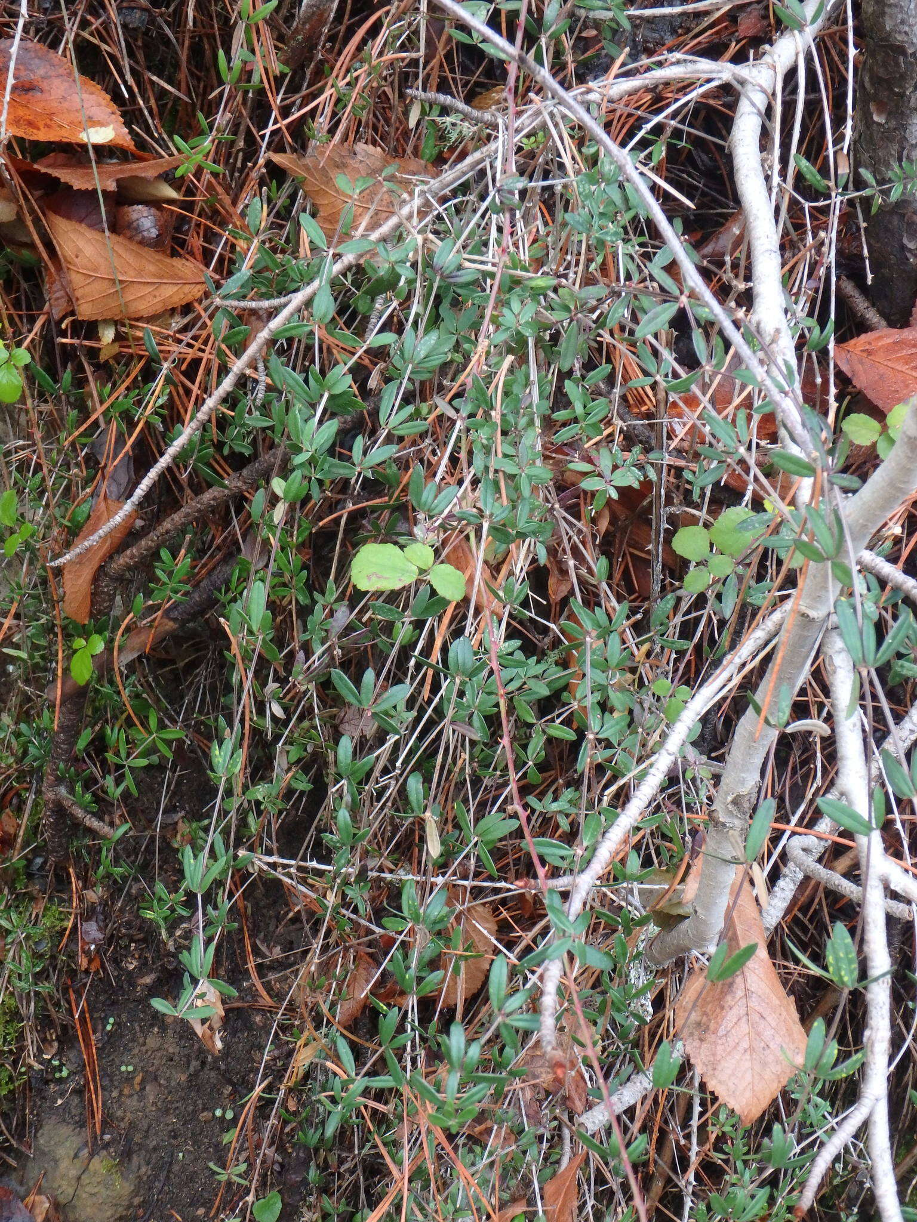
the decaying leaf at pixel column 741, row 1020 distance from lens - 39.1 cm
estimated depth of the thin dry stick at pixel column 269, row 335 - 41.5 cm
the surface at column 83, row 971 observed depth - 51.9 cm
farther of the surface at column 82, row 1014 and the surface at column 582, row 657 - the surface at column 82, row 1014
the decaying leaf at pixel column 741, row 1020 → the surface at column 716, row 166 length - 35.6 cm
